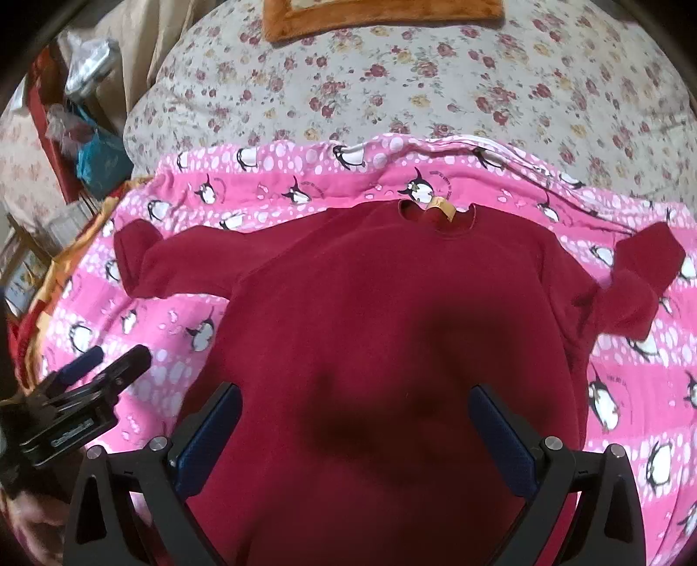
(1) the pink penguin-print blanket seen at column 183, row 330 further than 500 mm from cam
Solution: No.
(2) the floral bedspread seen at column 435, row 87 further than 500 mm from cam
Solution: No.
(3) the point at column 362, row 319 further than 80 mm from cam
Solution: Yes.
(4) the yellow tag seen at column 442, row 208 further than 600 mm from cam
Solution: No.
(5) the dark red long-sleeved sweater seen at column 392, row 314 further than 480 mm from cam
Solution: No.
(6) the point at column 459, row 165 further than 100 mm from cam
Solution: Yes.
